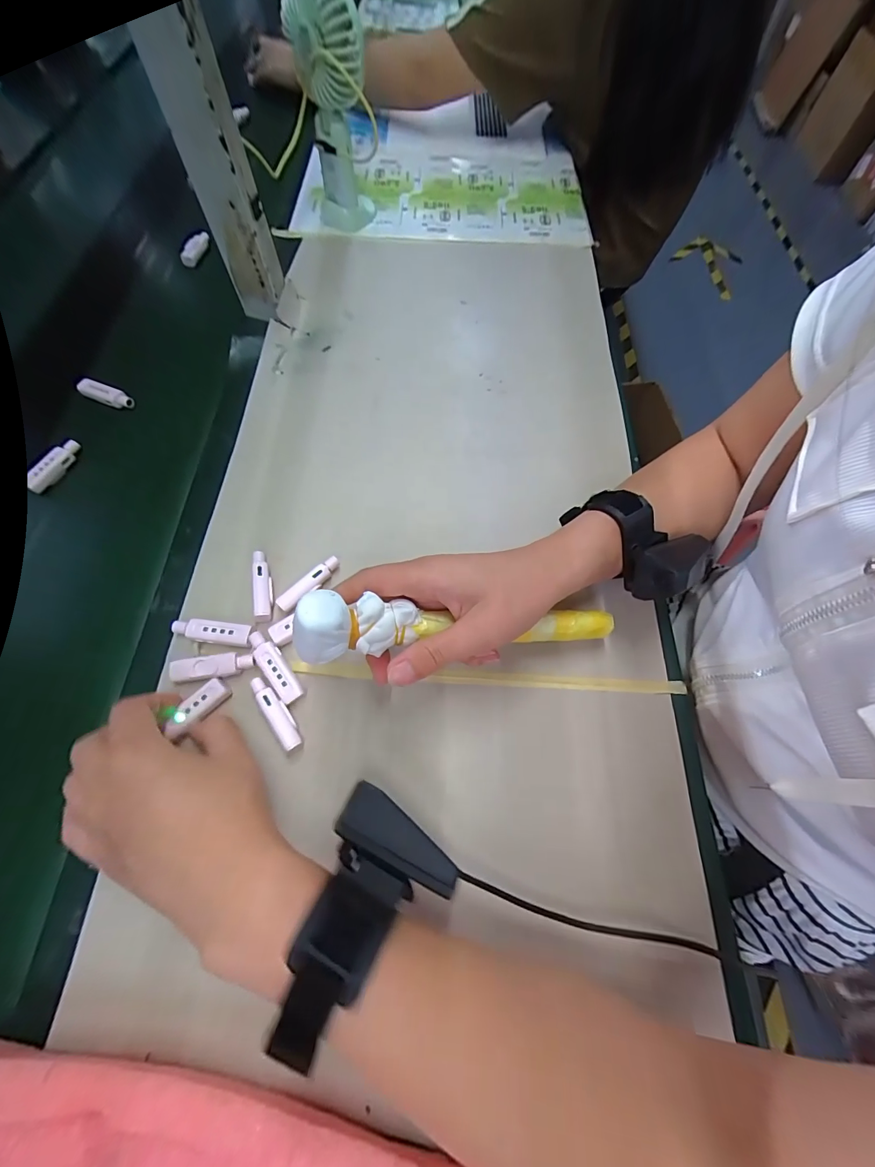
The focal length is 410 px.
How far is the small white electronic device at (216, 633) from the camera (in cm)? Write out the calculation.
Endpoints: (171, 627), (249, 637)
Real span ≈ 5.8 cm
Apparent span = √((249 − 171)² + (637 − 627)²) = 79 px
Depth = focal length × real span ÷ apparent span = 410 × 5.8 ÷ 79 = 30.1 cm
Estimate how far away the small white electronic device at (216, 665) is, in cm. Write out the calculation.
Endpoints: (168, 672), (254, 662)
Real span ≈ 6.1 cm
Apparent span = √((254 − 168)² + (672 − 662)²) = 87 px
Depth = focal length × real span ÷ apparent span = 410 × 6.1 ÷ 87 = 28.7 cm
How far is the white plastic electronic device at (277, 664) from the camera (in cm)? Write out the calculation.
Endpoints: (252, 633), (297, 700)
Real span ≈ 5.7 cm
Apparent span = √((297 − 252)² + (700 − 633)²) = 81 px
Depth = focal length × real span ÷ apparent span = 410 × 5.7 ÷ 81 = 28.9 cm
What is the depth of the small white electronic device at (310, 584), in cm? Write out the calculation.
Endpoints: (279, 609), (337, 558)
Real span ≈ 6.0 cm
Apparent span = √((337 − 279)² + (609 − 558)²) = 77 px
Depth = focal length × real span ÷ apparent span = 410 × 6.0 ÷ 77 = 31.9 cm
